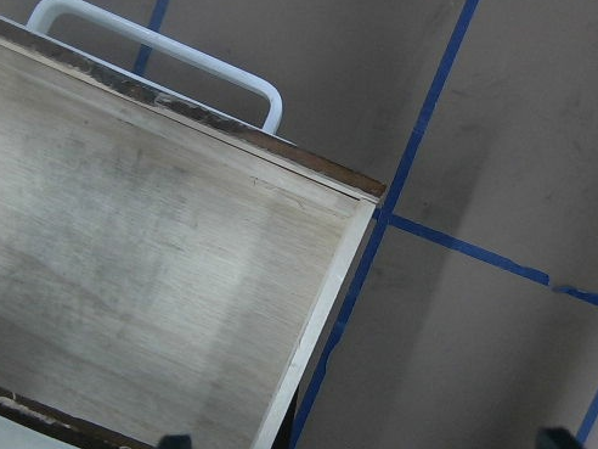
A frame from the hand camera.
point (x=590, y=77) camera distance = 46 centimeters
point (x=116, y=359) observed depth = 38 centimeters
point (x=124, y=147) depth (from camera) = 39 centimeters
